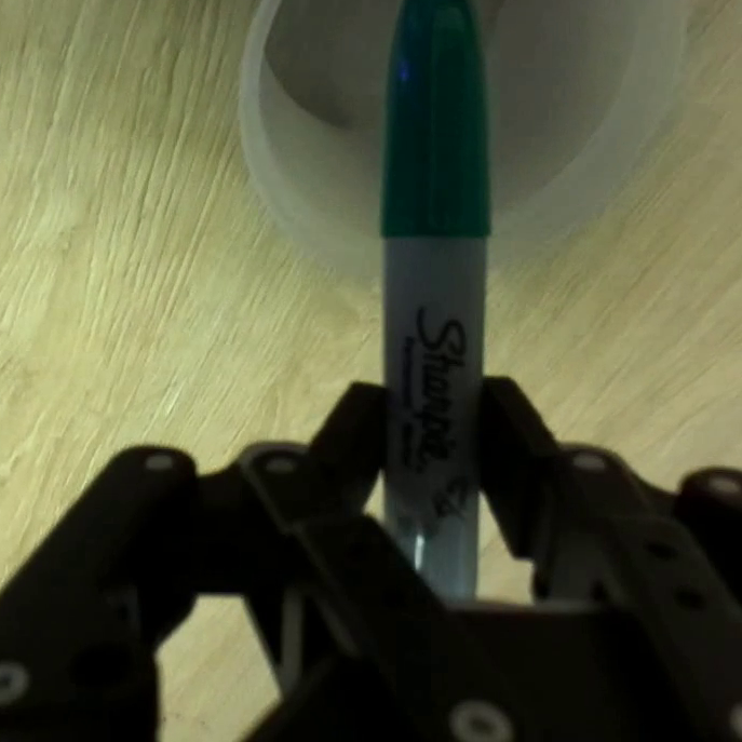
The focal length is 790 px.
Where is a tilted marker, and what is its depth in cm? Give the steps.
Pixel: (434, 288)
Edges: (383, 292), (485, 292)
Apparent span = 485 - 383 = 102 px
True span ≈ 1.9 cm
Distance = focal length * true span / apparent span = 790 * 1.9 / 102 = 14.7 cm
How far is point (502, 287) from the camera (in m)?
0.326
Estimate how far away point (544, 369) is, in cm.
35.7
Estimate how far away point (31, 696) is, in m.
0.079
